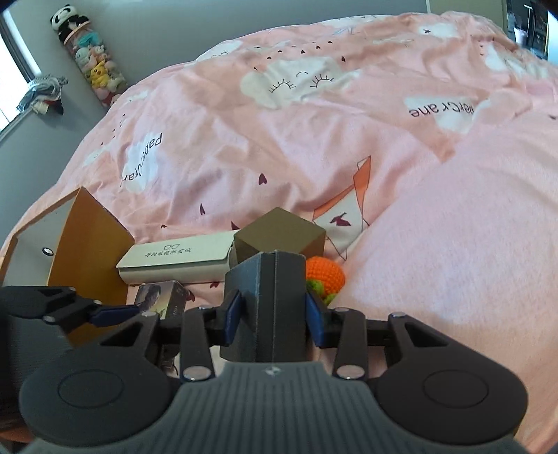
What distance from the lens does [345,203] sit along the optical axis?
0.259 meters

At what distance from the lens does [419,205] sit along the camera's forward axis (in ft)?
0.488

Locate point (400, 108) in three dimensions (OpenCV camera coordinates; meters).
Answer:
(0.172, -0.171, 0.298)

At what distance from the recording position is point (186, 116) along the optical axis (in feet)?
1.232

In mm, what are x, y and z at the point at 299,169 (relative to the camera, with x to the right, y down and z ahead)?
(28, -73, 287)

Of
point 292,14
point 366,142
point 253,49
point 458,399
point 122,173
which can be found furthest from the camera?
point 292,14

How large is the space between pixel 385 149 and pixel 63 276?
0.352 meters

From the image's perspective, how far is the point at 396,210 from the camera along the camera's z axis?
0.181 meters

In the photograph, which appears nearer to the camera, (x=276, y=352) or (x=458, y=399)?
(x=458, y=399)

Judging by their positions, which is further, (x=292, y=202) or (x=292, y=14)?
(x=292, y=14)

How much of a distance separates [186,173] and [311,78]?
0.951ft

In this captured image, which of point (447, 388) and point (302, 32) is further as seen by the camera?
point (302, 32)

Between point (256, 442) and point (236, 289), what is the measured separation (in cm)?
10.1

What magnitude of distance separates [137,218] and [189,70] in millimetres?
348

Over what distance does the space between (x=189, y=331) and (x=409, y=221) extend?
0.134m

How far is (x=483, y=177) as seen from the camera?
0.375 feet

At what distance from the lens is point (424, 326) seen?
7.5 centimetres

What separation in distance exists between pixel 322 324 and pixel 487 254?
84 mm

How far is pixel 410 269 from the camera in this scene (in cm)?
12.3

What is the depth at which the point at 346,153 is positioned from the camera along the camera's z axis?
0.265 m

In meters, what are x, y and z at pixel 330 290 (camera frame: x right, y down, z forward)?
(0.039, 0.040, 0.178)

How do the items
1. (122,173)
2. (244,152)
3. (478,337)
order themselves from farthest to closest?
1. (122,173)
2. (244,152)
3. (478,337)

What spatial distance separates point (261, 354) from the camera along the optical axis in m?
0.110
